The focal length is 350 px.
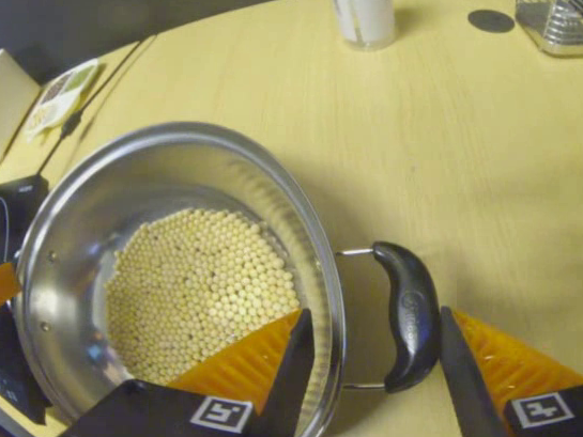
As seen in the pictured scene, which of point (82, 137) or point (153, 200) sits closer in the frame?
point (153, 200)

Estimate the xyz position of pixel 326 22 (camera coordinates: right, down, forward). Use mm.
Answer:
(31, -272, 359)

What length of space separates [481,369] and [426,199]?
0.169m

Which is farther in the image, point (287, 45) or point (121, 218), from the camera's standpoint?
point (287, 45)

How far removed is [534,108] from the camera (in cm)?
23.4

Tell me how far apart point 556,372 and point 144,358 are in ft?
0.929

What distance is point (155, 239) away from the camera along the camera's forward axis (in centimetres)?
29.0

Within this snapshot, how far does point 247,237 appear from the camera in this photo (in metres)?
0.261

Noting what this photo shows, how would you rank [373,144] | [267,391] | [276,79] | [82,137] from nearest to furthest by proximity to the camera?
[267,391]
[373,144]
[276,79]
[82,137]

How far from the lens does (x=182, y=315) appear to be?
260 millimetres

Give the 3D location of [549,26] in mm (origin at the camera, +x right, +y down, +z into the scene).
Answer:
(248, -217, 218)

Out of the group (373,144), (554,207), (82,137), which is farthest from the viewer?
(82,137)

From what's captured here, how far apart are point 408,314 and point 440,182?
5.69 inches

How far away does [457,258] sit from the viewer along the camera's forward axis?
214 mm

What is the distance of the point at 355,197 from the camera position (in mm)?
256

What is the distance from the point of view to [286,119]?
309 mm

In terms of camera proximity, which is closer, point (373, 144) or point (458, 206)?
point (458, 206)

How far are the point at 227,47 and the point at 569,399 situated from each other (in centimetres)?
48.2

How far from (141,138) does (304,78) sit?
18.3cm

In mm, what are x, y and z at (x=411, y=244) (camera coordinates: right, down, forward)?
(83, 22, 229)

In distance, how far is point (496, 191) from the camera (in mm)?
221

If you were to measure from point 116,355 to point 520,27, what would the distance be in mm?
577

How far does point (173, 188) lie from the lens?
0.272 meters
